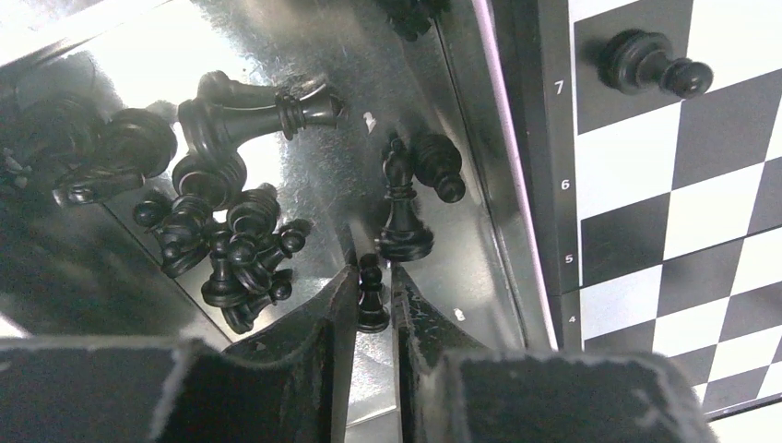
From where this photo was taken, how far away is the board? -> 13.2 centimetres
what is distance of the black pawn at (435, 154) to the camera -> 12.2 centimetres
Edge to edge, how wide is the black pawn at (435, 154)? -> 1.4 centimetres
